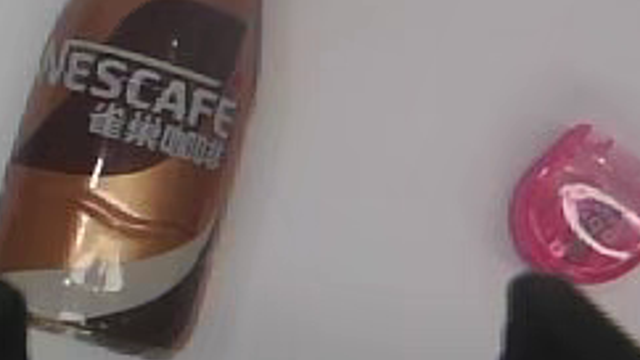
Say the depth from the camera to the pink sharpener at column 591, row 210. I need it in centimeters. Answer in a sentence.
The distance from the camera to the pink sharpener at column 591, row 210 is 34.5 cm.
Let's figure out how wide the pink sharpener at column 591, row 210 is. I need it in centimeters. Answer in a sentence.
For the pink sharpener at column 591, row 210, the width is 4.0 cm.
